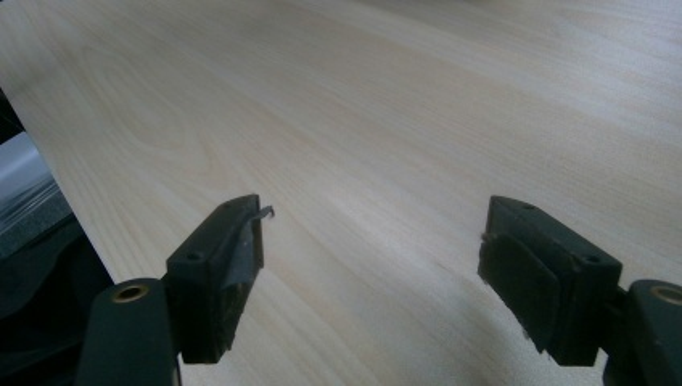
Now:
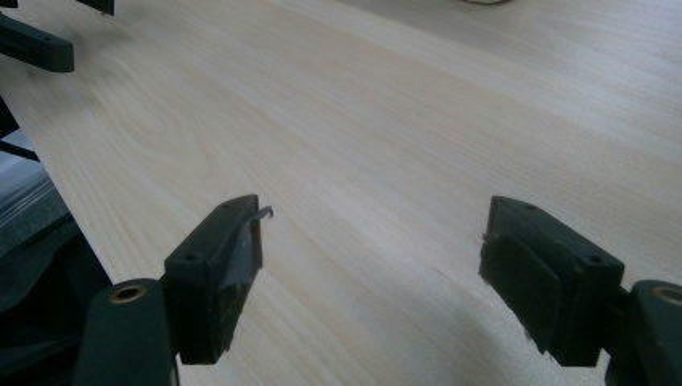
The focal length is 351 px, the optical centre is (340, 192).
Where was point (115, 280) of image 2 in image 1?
[116, 279]
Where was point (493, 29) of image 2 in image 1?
[497, 18]
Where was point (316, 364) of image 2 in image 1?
[316, 360]
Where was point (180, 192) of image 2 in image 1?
[180, 187]
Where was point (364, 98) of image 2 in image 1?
[365, 91]
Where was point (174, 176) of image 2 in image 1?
[174, 171]
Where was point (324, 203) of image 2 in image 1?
[324, 197]
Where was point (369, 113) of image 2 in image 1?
[370, 105]
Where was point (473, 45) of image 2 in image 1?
[477, 35]
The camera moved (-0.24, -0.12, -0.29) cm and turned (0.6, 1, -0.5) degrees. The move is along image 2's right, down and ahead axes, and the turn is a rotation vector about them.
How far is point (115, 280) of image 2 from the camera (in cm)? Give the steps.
Match in image 1: (116, 279)
Lens distortion: small
Without the rotation = (116, 279) rotated by (-0.6, -1, 0.5) degrees = (106, 282)
Shift in x = 106 - 115 = -9 px, too small to triangulate
Estimated depth ≈ 15.4 cm
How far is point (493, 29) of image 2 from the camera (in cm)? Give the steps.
Match in image 1: (497, 18)
Lens distortion: small
Without the rotation = (497, 18) rotated by (-0.6, -1, 0.5) degrees = (490, 25)
Shift in y = 25 - 29 = -4 px, too small to triangulate
Estimated depth ≈ 20.3 cm
